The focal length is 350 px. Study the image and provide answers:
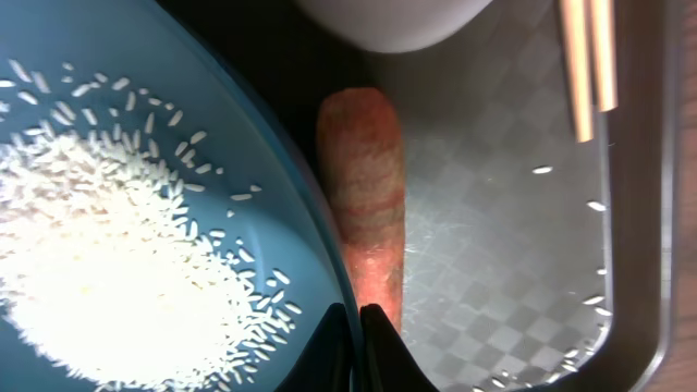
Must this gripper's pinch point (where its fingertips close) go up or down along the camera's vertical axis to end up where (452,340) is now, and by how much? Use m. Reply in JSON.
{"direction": "down", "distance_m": 0.030}

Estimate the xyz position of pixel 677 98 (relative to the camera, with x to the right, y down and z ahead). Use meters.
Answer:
(0.113, -0.034, 0.121)

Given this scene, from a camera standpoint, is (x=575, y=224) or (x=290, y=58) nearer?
(x=290, y=58)

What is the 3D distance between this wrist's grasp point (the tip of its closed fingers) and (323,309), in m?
0.025

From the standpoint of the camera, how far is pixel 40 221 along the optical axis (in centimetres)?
12.6

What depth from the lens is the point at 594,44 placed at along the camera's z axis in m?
0.113

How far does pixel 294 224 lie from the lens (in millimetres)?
114

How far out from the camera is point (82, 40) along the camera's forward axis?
0.343 ft

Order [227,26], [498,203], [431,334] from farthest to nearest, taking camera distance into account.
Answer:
[431,334], [498,203], [227,26]

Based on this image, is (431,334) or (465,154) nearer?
(465,154)

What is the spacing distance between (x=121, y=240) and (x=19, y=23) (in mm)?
73

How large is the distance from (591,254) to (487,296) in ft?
0.146

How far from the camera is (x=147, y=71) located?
10.7 cm

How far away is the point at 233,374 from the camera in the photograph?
0.138m

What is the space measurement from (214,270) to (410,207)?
0.250 feet

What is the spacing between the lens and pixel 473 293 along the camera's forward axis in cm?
14.8

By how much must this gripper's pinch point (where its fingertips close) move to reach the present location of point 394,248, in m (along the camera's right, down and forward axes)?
(0.015, -0.017, 0.021)

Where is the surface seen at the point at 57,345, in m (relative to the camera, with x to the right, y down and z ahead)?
(-0.120, 0.061, 0.143)

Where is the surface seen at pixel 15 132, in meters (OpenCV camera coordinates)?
(-0.111, -0.021, 0.116)

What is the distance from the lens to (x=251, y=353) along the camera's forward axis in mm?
134

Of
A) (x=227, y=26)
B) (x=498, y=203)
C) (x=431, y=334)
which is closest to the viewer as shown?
(x=227, y=26)

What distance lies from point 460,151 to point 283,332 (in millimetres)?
91

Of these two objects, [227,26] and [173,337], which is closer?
[227,26]

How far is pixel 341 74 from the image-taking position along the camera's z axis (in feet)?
0.391

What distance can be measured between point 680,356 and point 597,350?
4.2 centimetres

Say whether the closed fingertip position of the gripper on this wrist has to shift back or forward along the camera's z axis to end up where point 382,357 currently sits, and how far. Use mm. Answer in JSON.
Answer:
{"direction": "back", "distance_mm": 30}

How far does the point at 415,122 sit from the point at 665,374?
0.172m
